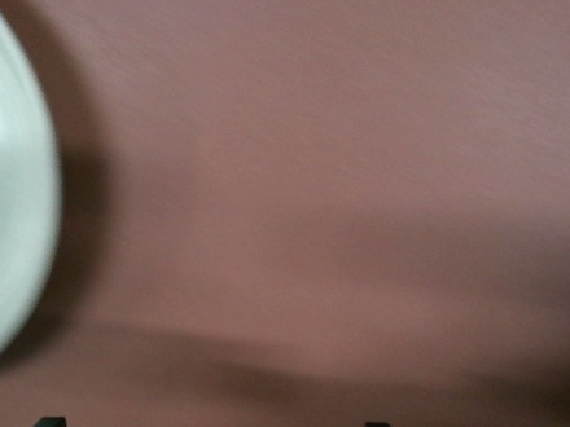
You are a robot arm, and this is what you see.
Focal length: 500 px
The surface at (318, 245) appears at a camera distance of 0.213 m.
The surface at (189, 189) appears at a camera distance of 0.209 m.
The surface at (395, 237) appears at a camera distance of 0.212 m.
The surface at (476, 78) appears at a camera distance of 0.203 m.
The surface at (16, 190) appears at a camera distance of 0.203 m.
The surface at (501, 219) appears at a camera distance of 0.211 m.
